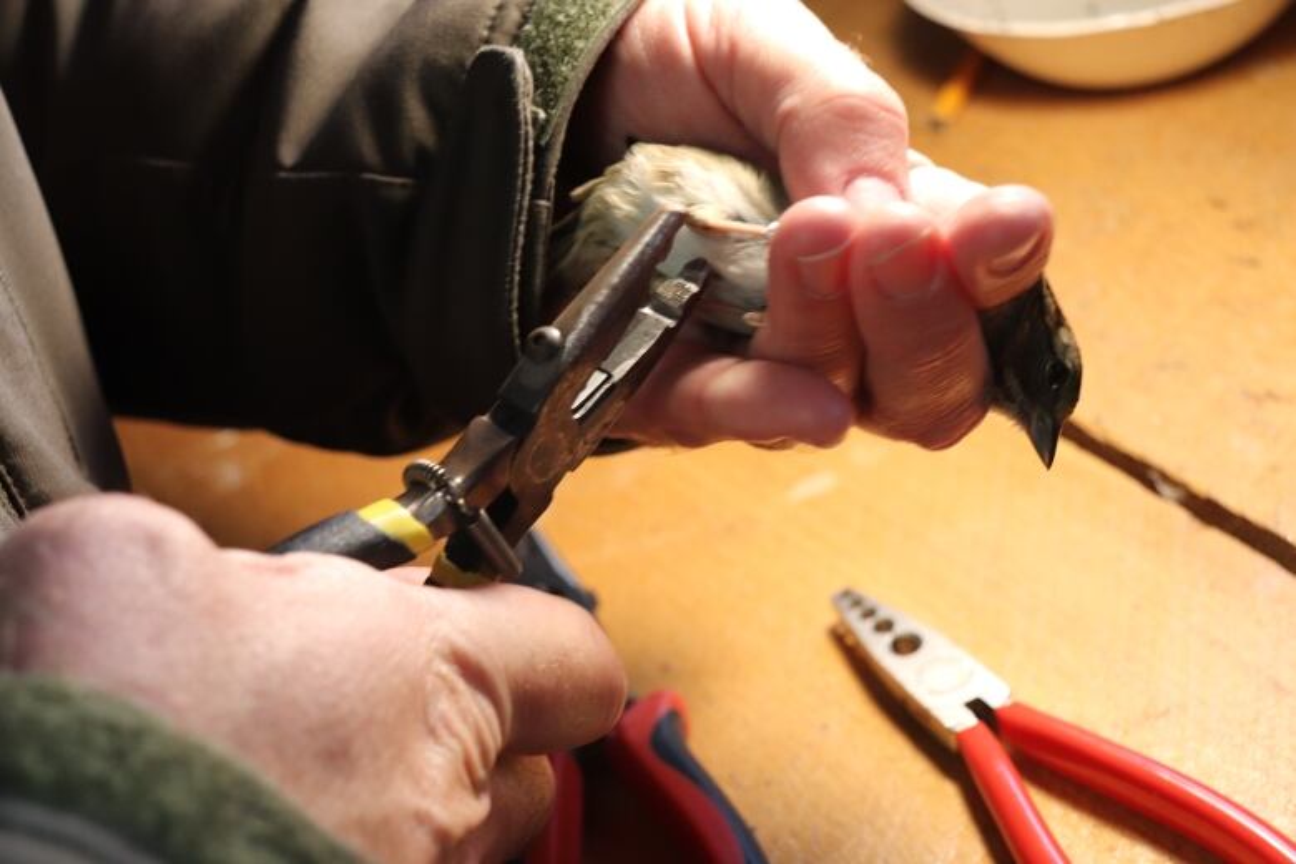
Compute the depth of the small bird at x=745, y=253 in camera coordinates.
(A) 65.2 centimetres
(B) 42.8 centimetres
B

